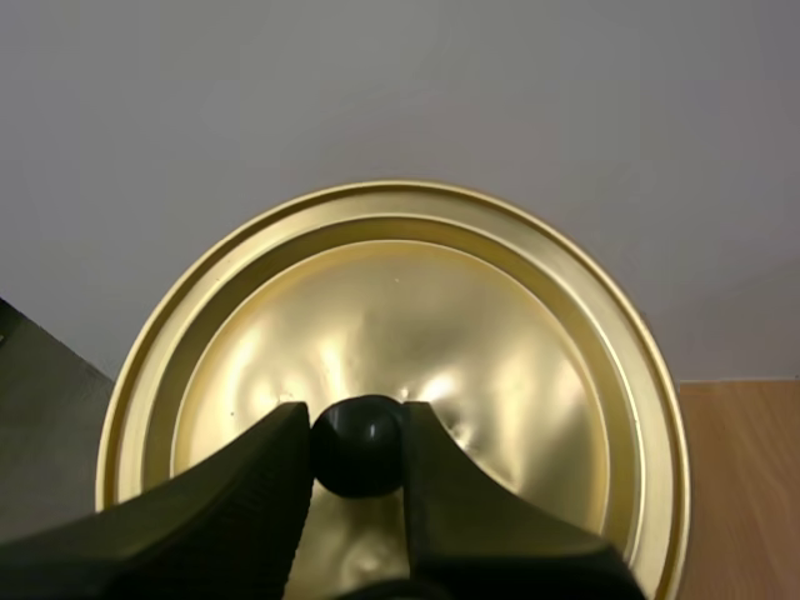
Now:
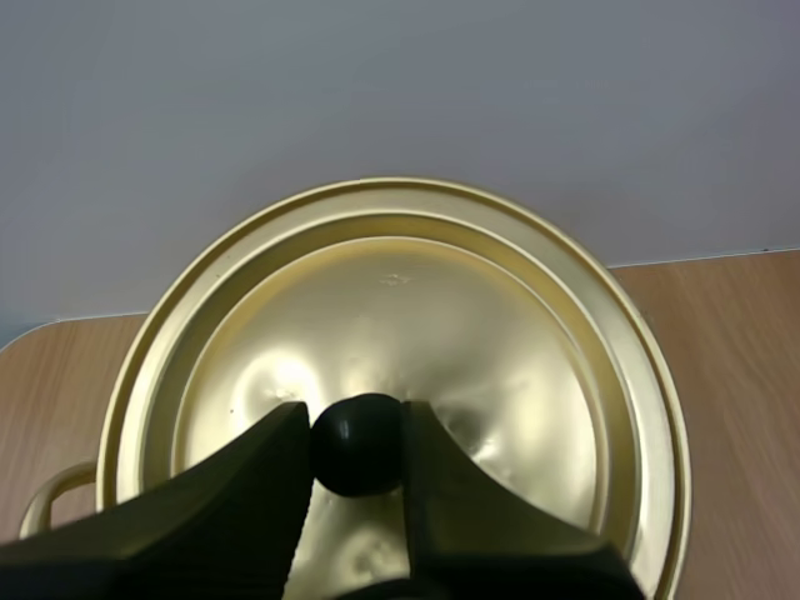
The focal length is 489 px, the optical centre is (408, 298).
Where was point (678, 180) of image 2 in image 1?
[700, 325]
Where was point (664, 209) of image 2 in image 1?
[696, 343]
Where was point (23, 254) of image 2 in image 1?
hidden
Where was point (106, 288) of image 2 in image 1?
hidden
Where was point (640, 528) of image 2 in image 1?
[634, 529]
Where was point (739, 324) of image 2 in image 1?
[769, 434]
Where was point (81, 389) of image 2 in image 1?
hidden
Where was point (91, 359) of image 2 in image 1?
hidden
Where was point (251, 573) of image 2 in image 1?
on the gripper
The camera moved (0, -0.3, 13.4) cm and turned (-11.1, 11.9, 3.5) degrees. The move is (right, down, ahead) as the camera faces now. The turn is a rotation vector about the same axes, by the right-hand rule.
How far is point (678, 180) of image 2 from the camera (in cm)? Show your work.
Same point in image 1: (700, 325)
Lens distortion: small
Corrected for the turn = (700, 325) rotated by (11.1, -11.9, -3.5) degrees = (576, 218)
Shift in x = 576 - 678 = -102 px
Pixels from centre = 576 - 408 = 168 px
Depth = (focal length * move right - pixels from centre * move ahead) / shift = (489 * 0 - 168 * 13.4) / (-102) = (0 - 2251.2) / (-102) = -2251.2 / (-102) = 22.1 cm
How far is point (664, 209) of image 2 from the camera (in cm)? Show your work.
Same point in image 1: (696, 343)
Lens distortion: small
Corrected for the turn = (696, 343) rotated by (11.1, -11.9, -3.5) degrees = (572, 235)
Shift in x = 572 - 664 = -92 px
Pixels from centre = 572 - 408 = 164 px
Depth = (focal length * move right - pixels from centre * move ahead) / shift = (489 * 0 - 164 * 13.4) / (-92) = (0 - 2197.6) / (-92) = -2197.6 / (-92) = 23.9 cm
